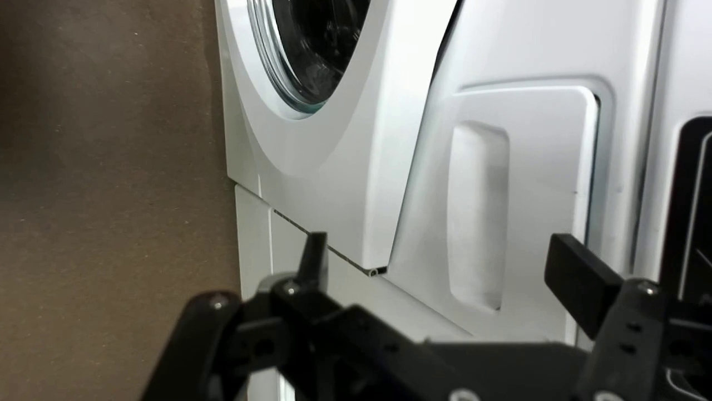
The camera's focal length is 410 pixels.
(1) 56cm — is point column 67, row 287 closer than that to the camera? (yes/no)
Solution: No.
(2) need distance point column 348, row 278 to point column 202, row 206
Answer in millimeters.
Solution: 571mm.
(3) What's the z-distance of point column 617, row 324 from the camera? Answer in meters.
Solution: 0.093m.
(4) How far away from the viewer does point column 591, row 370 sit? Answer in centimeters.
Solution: 7.6cm.
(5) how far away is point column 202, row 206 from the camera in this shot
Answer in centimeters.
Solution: 85.4cm.
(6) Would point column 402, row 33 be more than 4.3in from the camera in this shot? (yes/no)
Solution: Yes.
